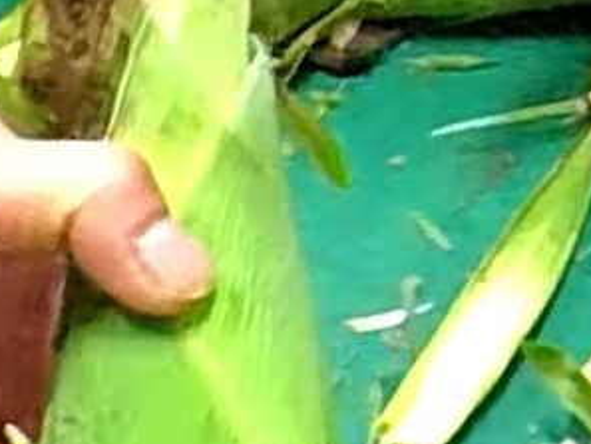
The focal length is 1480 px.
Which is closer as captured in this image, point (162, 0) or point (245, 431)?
point (245, 431)

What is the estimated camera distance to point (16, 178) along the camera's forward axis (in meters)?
0.279

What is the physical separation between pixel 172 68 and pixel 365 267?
28.0 centimetres

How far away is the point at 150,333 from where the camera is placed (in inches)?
11.21

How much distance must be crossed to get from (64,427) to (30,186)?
0.047m

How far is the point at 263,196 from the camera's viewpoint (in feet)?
1.004

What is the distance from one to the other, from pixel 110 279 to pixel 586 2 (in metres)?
0.440

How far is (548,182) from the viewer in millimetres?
600

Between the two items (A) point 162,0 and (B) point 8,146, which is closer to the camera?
(B) point 8,146

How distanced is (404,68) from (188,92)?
34.8cm

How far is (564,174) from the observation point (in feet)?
1.966

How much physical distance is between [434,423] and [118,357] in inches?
9.78

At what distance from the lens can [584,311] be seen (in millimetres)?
585

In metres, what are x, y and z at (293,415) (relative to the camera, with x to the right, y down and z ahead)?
(0.000, 0.037, 0.284)

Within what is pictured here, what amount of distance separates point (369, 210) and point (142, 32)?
11.66 inches

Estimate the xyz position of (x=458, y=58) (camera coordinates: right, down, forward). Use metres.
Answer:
(0.073, -0.073, 0.656)

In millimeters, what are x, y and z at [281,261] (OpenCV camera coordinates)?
(-3, 8, 302)

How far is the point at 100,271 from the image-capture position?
0.916ft

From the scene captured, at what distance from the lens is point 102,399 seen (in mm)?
284

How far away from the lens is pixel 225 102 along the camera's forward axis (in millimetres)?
312
